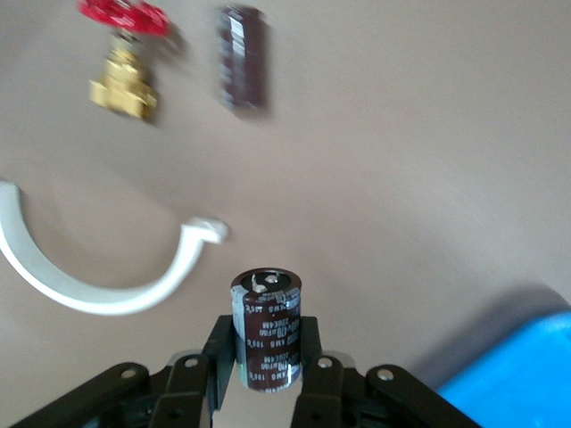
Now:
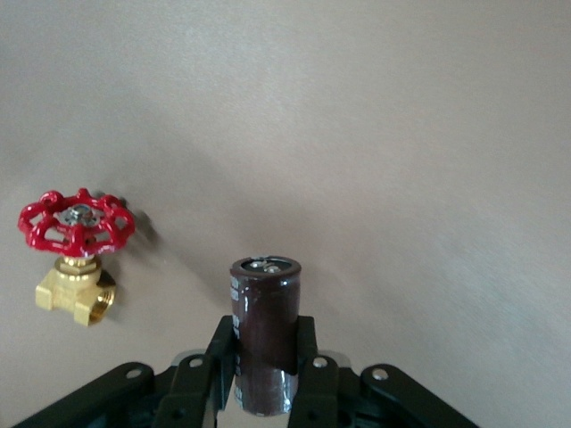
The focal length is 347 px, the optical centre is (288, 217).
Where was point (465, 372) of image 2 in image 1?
[435, 134]
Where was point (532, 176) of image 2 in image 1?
out of view
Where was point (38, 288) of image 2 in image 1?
[94, 84]
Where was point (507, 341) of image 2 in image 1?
[465, 104]
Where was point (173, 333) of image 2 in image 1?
[205, 129]
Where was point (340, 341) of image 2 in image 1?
[339, 118]
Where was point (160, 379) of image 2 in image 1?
on the gripper
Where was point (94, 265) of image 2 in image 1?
[138, 62]
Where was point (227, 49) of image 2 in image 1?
out of view
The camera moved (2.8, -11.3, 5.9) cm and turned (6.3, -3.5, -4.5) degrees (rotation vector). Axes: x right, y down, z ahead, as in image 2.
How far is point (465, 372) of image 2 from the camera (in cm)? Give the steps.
Match in image 1: (435, 134)
Lens distortion: small
Corrected for the turn = (435, 134) rotated by (-6.3, 3.5, 4.5) degrees = (462, 184)
Parallax in y = 184 − 372 = -188 px
Pixels from centre = 184 − 217 = -33 px
Depth = (focal length × move down − pixels from centre × move ahead) ÷ parallax = (347 × (-11.3) − (-33) × 5.9) ÷ (-188) = (-3921.1 − (-194.7)) ÷ (-188) = -3726.4 ÷ (-188) = 19.8 cm
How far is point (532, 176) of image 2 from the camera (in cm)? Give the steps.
Match in image 1: out of view, so can't triangulate
Estimated depth ≈ 17.6 cm
